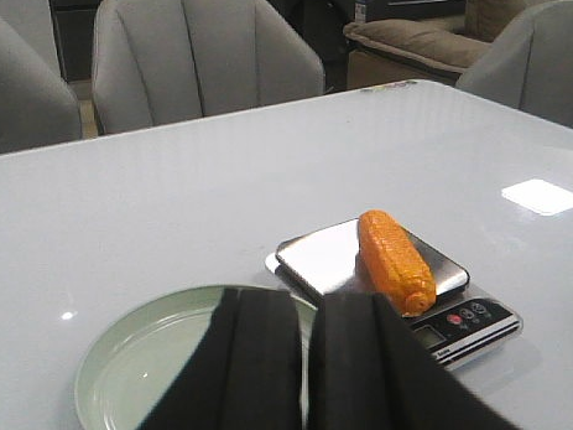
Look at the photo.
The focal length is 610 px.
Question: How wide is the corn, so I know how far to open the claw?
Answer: Approx. 1.7 inches

